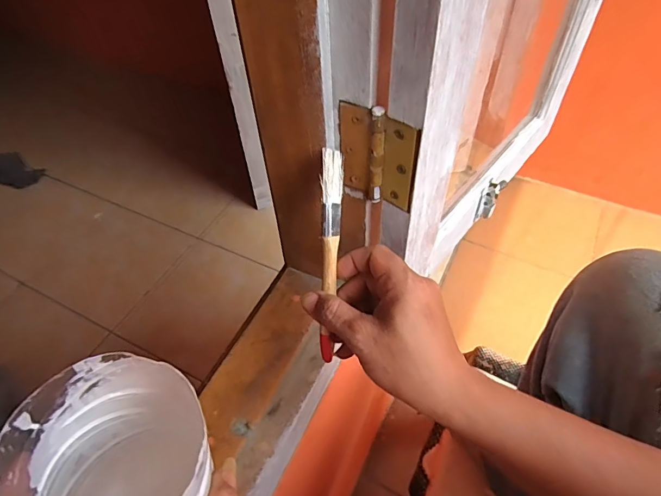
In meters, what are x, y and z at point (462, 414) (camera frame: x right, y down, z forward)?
(0.081, 0.102, 0.266)

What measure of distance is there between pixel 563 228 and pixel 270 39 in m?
1.43

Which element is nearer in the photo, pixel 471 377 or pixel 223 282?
pixel 471 377

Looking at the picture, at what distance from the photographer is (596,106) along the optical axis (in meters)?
1.52

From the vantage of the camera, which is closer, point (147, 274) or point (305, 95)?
point (305, 95)

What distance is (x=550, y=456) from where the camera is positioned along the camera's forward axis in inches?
10.22

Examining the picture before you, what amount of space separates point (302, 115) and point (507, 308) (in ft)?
3.53

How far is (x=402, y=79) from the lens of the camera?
0.27 m

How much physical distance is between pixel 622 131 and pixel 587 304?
146.7cm

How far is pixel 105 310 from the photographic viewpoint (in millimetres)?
1319

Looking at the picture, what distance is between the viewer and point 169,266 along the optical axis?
1425 mm

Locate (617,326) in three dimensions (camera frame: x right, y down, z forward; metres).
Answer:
(0.223, 0.061, 0.337)

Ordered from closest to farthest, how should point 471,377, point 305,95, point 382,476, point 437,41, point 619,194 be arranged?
1. point 437,41
2. point 471,377
3. point 305,95
4. point 382,476
5. point 619,194

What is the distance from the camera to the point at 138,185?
1.69 meters

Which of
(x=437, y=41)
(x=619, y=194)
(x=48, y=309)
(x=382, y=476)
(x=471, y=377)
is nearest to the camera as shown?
(x=437, y=41)

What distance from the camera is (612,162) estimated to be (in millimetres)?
1583

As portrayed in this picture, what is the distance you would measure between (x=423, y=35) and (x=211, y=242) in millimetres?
1317

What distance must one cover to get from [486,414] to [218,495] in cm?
16.1

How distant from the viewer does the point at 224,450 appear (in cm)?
37.9

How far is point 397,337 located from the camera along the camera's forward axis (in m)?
0.28

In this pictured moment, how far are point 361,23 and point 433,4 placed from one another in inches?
1.97

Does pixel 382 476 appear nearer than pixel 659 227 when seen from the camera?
Yes

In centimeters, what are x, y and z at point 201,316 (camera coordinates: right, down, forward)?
(-39.3, 20.8, 132.6)
